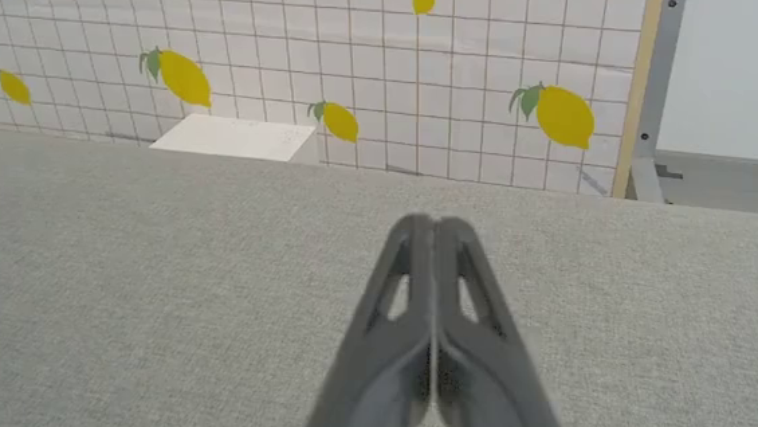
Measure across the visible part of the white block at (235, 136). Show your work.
Actual span ≈ 23.9 cm
Edge pixels: (169, 130), (317, 145)
Span in pixels = √((317 - 169)² + (145 - 130)²) = 149 px
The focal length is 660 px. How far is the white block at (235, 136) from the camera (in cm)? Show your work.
Depth = focal length · actual span / span in pixels = 660 · 23.9 / 149 = 105.9 cm
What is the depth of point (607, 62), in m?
0.88
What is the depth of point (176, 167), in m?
0.48
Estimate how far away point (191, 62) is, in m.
1.03
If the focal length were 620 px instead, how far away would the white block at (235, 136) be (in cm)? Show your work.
Depth = focal length · actual span / span in pixels = 620 · 23.9 / 149 = 99.4 cm
